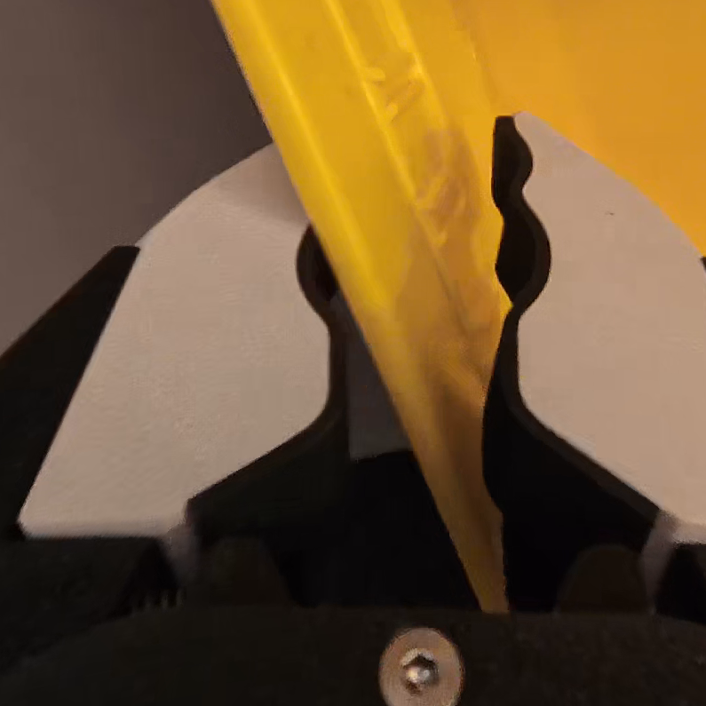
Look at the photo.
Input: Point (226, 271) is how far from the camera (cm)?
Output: ~9.2 cm.
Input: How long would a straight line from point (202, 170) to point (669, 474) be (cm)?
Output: ~16.9 cm.
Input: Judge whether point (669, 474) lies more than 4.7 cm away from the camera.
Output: Yes.
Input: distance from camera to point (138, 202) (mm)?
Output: ~217 mm.
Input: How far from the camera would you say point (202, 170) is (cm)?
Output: ~20.7 cm.
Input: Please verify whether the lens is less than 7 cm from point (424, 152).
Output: No.
